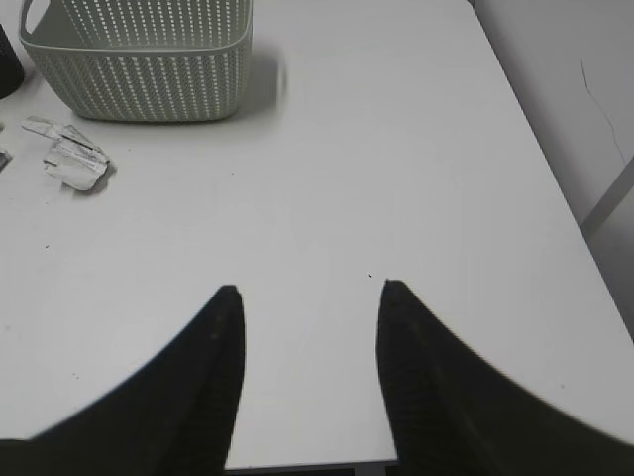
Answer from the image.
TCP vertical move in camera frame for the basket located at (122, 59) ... Up
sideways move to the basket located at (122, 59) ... Left by 0.158 metres
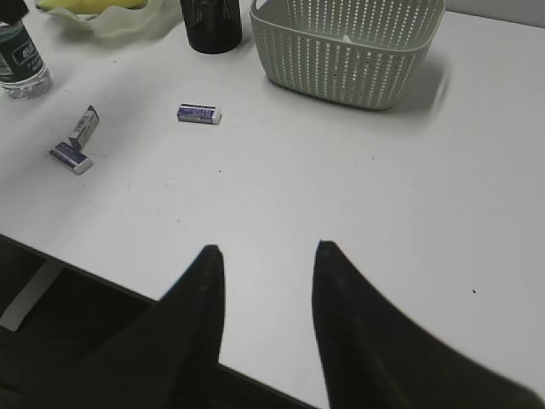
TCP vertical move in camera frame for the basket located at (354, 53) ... Up
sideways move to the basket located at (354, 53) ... Right by 0.093 metres
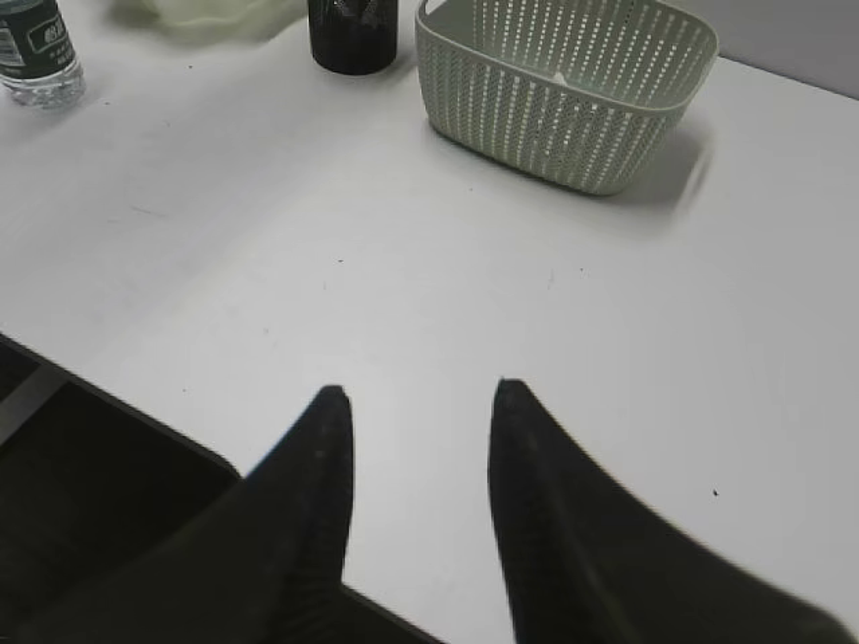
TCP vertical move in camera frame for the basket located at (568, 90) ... Up
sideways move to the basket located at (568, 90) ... Right by 0.099 metres
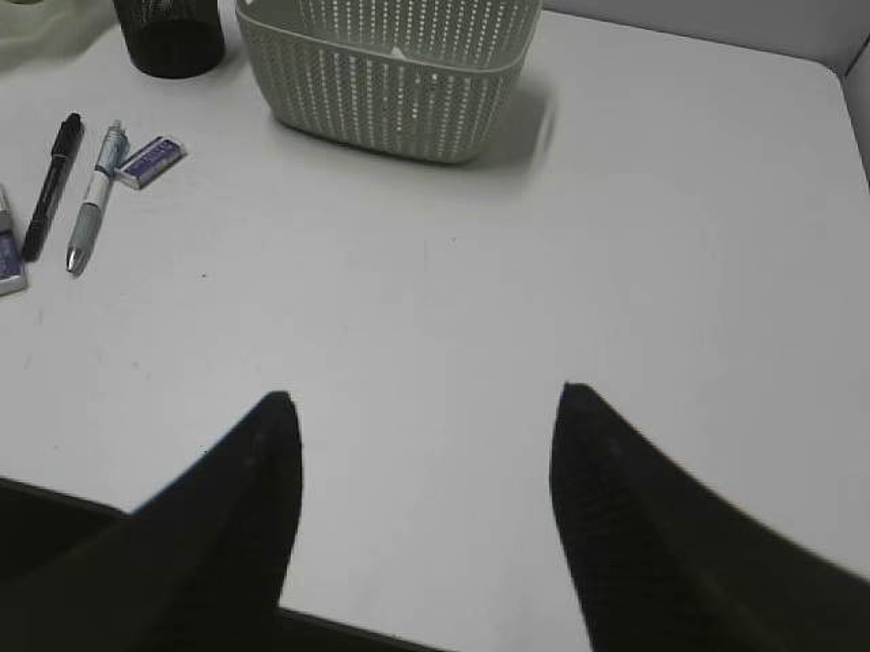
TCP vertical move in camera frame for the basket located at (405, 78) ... Up
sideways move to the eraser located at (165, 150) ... Left by 0.182 metres
